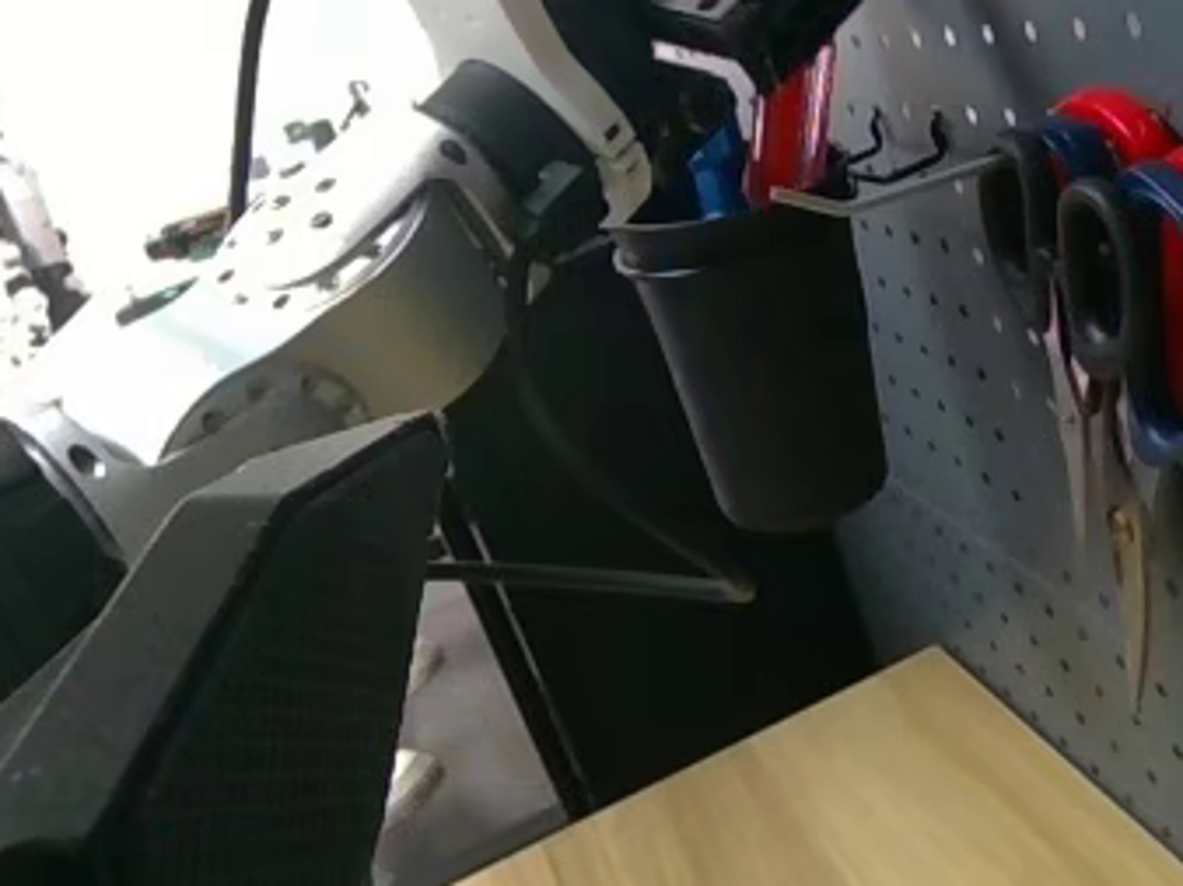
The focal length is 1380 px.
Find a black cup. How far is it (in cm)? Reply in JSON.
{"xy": [754, 295], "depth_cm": 41.0}
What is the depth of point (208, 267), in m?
0.297
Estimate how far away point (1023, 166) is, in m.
0.313
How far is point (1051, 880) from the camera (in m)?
0.479
